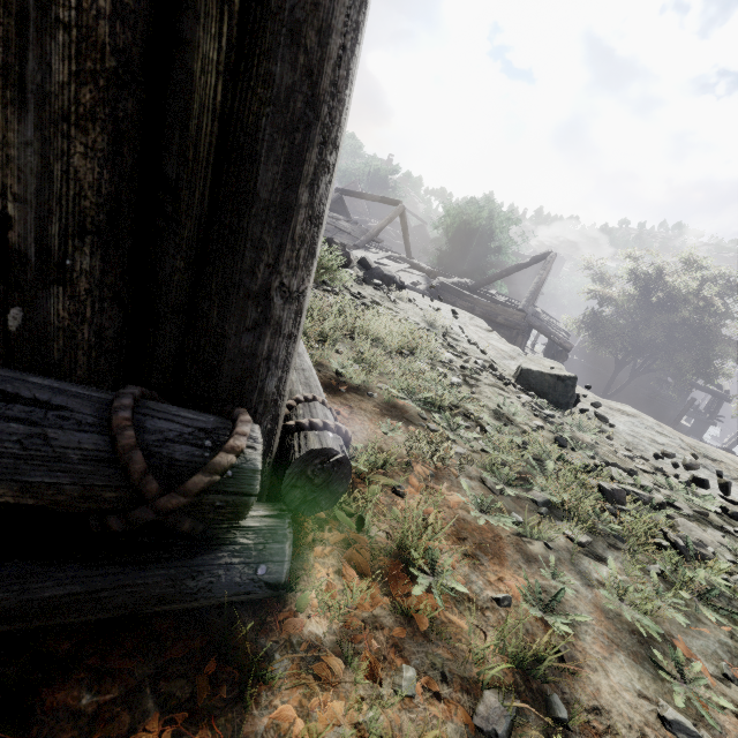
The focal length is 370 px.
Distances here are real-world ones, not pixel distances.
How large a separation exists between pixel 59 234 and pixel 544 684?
168 centimetres

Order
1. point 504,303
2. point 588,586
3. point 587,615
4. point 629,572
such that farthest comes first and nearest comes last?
point 504,303
point 629,572
point 588,586
point 587,615

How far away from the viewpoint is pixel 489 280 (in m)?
19.9

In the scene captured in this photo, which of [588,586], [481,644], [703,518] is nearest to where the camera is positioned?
[481,644]

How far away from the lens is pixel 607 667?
121 centimetres

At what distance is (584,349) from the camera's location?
36.9 metres

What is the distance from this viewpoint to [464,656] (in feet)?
3.57

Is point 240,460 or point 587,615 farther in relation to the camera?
point 587,615

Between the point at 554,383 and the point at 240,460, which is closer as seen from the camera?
the point at 240,460

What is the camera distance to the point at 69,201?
700mm

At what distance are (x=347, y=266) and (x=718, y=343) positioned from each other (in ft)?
87.9

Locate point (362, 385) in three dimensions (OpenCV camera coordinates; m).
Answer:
(-0.04, 0.12, 2.59)

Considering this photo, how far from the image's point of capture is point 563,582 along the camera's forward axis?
4.91 feet

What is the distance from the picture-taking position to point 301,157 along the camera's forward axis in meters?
0.77

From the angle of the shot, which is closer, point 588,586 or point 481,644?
point 481,644

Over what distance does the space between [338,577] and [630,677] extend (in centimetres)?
101

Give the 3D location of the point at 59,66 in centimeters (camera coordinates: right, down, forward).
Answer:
(-52, -51, 62)

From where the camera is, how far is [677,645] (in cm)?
136

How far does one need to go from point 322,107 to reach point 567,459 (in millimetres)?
2435

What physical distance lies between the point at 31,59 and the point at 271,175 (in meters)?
0.40

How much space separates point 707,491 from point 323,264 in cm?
511

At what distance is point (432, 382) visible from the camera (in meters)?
2.87

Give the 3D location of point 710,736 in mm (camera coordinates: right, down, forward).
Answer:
(1034, 1111, 1116)
